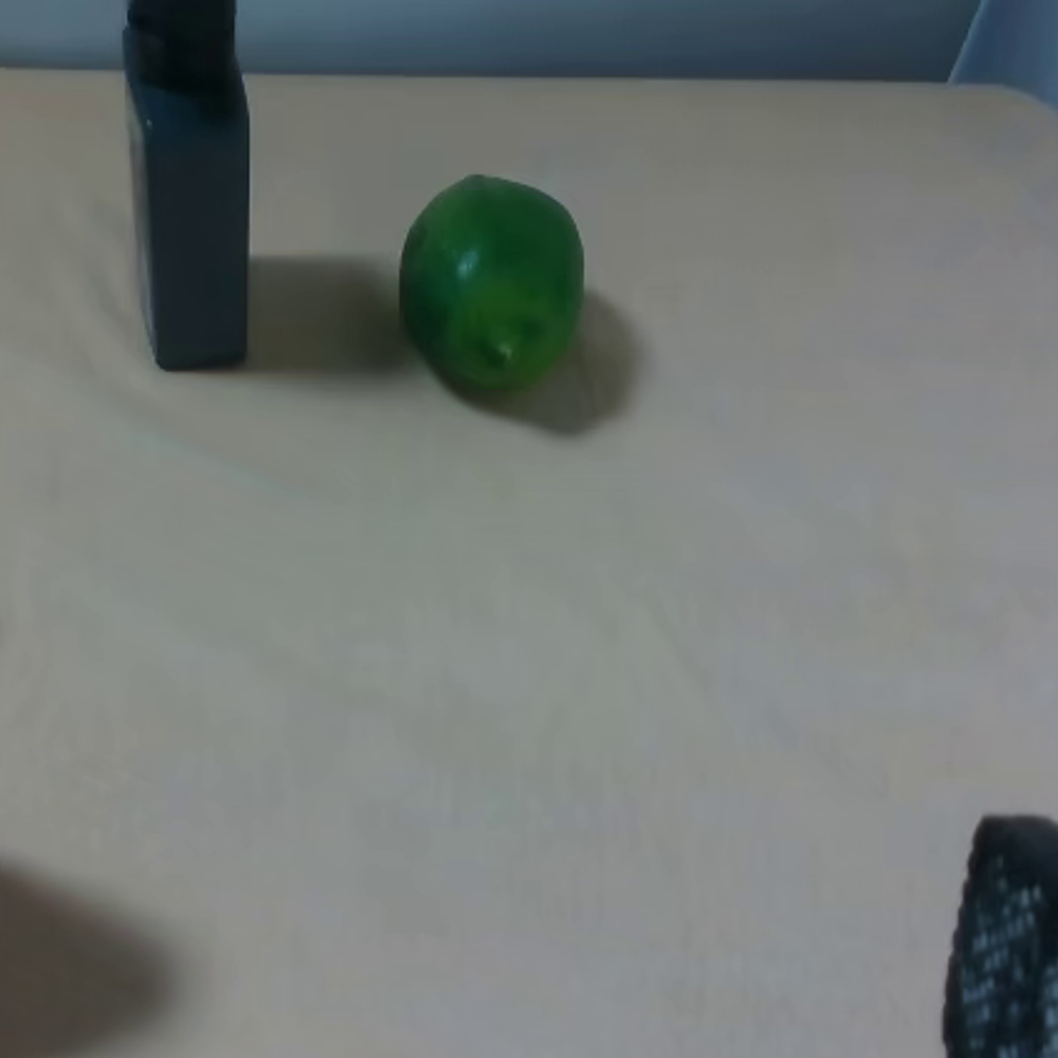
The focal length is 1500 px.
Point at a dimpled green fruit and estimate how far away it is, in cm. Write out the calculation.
Location: (492, 255)
Opposite edges: (491, 178), (491, 388)
Size in the image = 388 - 178 = 210 px
Actual size ≈ 7.2 cm
Depth = focal length * actual size / size in the image = 1500 * 7.2 / 210 = 51.4 cm
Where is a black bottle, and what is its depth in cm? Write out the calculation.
Location: (188, 98)
Opposite edges: (134, 162), (249, 154)
Size in the image = sqrt((249 - 134)^2 + (162 - 154)^2) = 115 px
Actual size ≈ 3.5 cm
Depth = focal length * actual size / size in the image = 1500 * 3.5 / 115 = 45.7 cm
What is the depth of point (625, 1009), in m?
0.385
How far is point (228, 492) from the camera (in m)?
0.495
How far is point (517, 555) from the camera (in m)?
0.483
